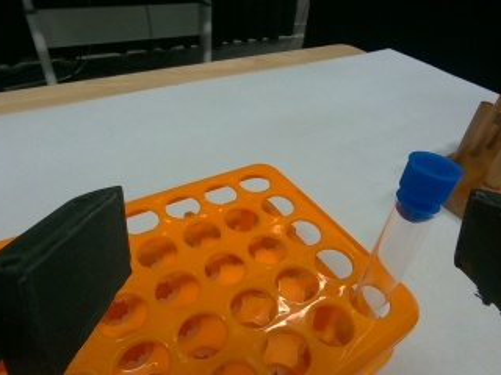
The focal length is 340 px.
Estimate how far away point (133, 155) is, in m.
0.287
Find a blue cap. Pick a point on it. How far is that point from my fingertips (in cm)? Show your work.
Where the fingertips would meet: pixel (289, 210), depth ≈ 11.4 cm
Blue cap: pixel (431, 174), depth ≈ 10.2 cm
Forward = object depth - fingertip depth = 10.2 - 11.4 = -1.2 cm
Right of the fingertips ≈ 4.2 cm
Down from the fingertips ≈ -1.2 cm
Straight-line distance = √(forward² + right² + down²) = √((-1.2)² + 4.2² + (-1.2)²) = 4.5 cm
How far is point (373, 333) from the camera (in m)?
0.134
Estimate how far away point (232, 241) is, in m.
0.164
